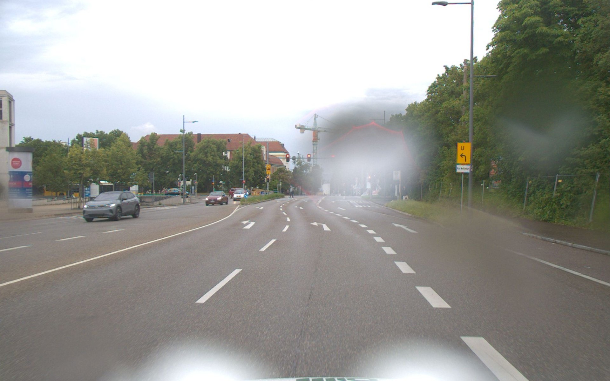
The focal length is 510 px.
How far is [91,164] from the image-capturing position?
41.0 meters

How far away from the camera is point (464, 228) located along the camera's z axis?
21.4 meters

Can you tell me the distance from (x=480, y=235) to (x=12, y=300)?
15337 mm

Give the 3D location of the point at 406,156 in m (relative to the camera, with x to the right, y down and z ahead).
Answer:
(11.60, -3.52, 61.87)

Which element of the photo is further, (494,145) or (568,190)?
(494,145)

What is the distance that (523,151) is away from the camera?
25635mm

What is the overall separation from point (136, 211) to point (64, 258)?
20.9 metres

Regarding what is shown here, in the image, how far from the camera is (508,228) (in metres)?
19.8

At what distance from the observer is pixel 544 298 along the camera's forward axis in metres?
7.85

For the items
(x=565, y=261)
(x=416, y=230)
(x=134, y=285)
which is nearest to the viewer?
(x=134, y=285)

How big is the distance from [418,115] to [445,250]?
50078 mm

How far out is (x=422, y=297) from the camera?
7.73 meters

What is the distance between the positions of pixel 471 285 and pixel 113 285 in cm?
591

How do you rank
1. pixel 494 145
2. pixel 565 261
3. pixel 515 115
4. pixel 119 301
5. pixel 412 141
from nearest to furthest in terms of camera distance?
pixel 119 301
pixel 565 261
pixel 515 115
pixel 494 145
pixel 412 141

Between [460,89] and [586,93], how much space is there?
97.6ft

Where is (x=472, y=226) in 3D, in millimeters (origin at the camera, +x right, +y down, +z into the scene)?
(6755, 1537, 21272)

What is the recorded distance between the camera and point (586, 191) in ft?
66.3

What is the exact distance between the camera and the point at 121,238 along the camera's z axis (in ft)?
53.3

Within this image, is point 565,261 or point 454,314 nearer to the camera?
point 454,314

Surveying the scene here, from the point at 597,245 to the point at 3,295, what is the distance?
13821mm

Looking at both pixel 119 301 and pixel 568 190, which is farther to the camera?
pixel 568 190

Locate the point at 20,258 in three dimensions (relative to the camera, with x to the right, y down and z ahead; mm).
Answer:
(-6495, 1516, 11525)

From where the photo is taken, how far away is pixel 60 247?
14189mm
